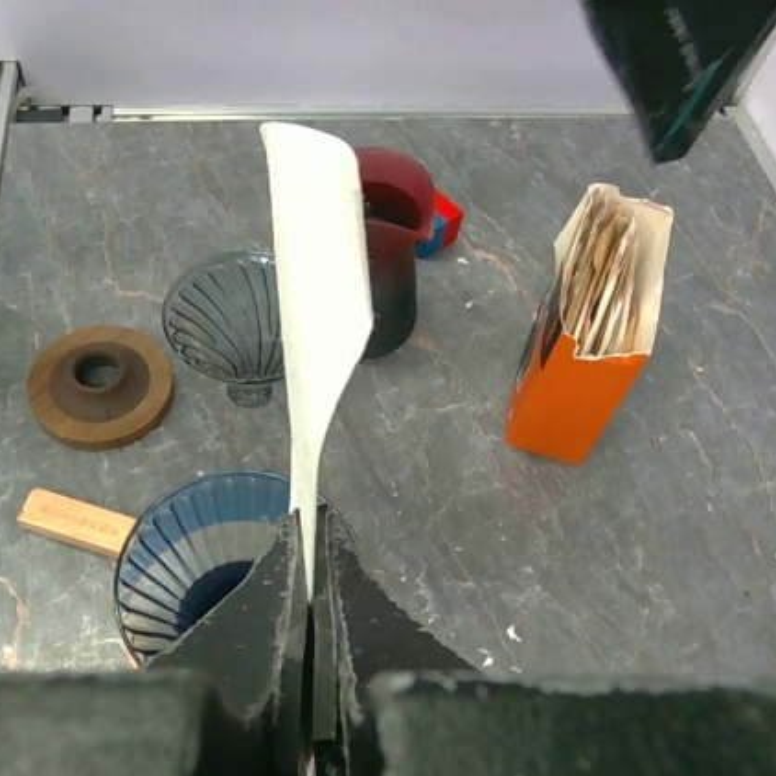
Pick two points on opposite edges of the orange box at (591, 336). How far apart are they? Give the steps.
Physical size ≈ 18.0 cm
Opposite edges: (556, 459), (631, 199)
Apparent size = sqrt((631 - 556)^2 + (459 - 199)^2) = 271 px
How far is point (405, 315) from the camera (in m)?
0.58
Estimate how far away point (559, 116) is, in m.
0.77
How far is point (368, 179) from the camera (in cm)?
53.1
